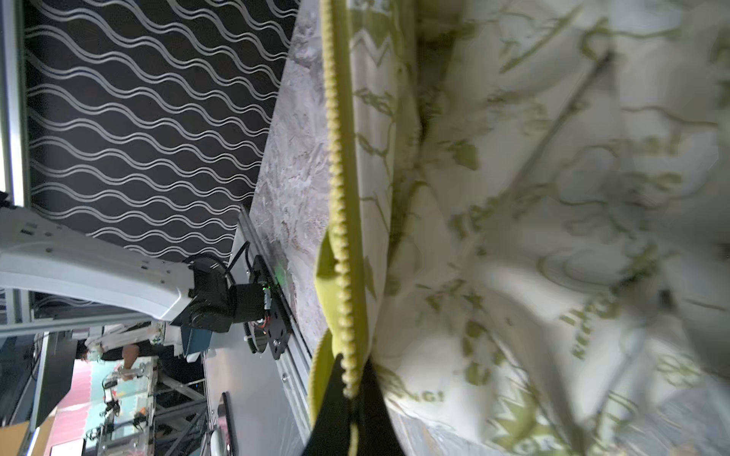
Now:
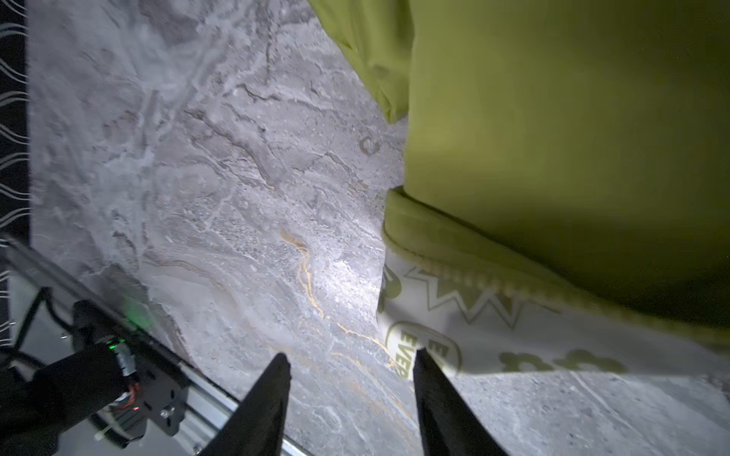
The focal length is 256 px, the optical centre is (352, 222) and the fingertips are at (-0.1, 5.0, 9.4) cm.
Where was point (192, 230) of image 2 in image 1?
[317, 234]
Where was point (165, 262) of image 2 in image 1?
[299, 249]
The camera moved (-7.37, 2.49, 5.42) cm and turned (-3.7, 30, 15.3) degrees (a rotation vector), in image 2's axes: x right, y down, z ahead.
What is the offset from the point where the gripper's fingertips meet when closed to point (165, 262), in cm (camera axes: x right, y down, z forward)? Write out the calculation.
Match in image 1: (299, 249)
Lens distortion: small
With the camera's turn undone = (299, 249) rotated by (3.7, -30, -15.3) degrees = (138, 276)
Disparity in x = 138 - 165 = -27 px
Pixels from centre = 138 - 352 = -214 px
Depth = (focal length · move right - pixels from centre · move ahead) / disparity = (256 · (-7.37) - (-214) · 5.42) / (-27) = (-1886.72 - (-1159.88)) / (-27) = -726.84 / (-27) = 26.9 cm
Right of the camera ≈ -19.7 cm
Down from the camera ≈ 4.0 cm
Offset = (right, down, depth) - fingertips = (-19.7, 4.0, 26.9) - (-0.1, 5.0, 9.4) = (-19.6, -1.0, 17.5) cm
Between the fingers? no
